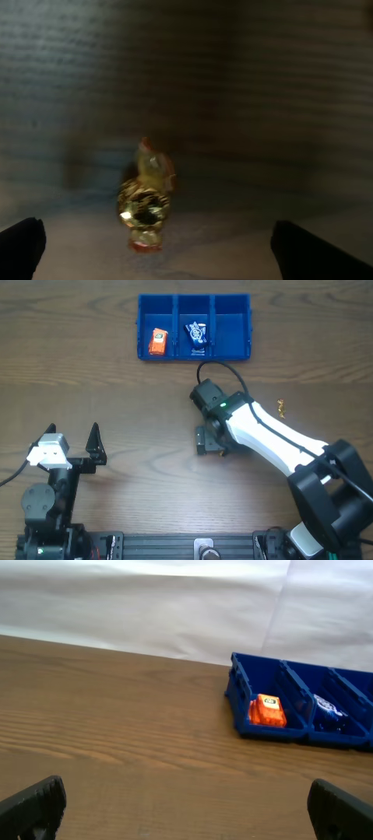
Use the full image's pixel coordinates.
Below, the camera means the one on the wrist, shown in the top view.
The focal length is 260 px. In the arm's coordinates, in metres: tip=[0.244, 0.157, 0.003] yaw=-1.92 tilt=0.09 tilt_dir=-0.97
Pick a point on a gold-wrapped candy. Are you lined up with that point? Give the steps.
Gold-wrapped candy: pixel (145, 204)
Spot straight below the gripper: (161, 214)
Offset right in the image ≈ -0.006 m
Offset up in the image ≈ 0.004 m
Image right, in the arm's axes = (cos(yaw), sin(yaw)) = (cos(-1.92), sin(-1.92)) = (-0.342, -0.940)
Image up, in the arm's axes = (-sin(yaw), cos(yaw)) = (0.940, -0.342)
Move = offset right * image right + offset up * image up = -0.006 * (-0.342, -0.940) + 0.004 * (0.940, -0.342) = (0.006, 0.004) m
Goal = tip + move = (0.244, 0.157) + (0.006, 0.004) = (0.250, 0.161) m
Distance to move = sqrt(0.006^2 + 0.004^2) = 0.007 m
Lined up (within 0.02 m)? 0.007 < 0.02, so yes
